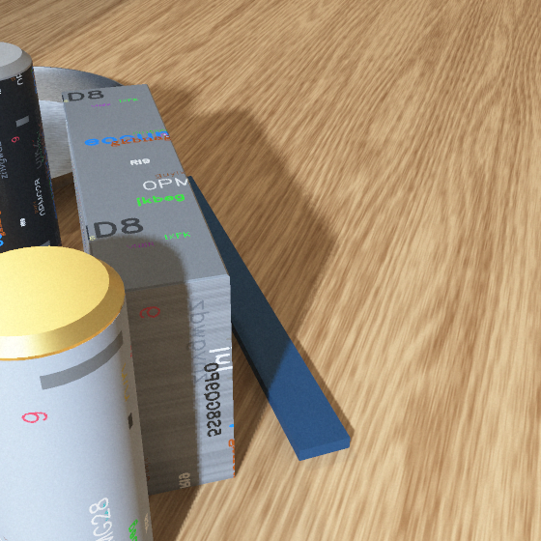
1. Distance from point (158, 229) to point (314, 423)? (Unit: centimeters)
About 12 cm.
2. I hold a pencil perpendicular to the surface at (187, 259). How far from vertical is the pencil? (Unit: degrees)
About 0°.
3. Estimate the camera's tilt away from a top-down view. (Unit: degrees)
About 56°.
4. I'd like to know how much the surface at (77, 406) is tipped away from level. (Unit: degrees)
About 90°.
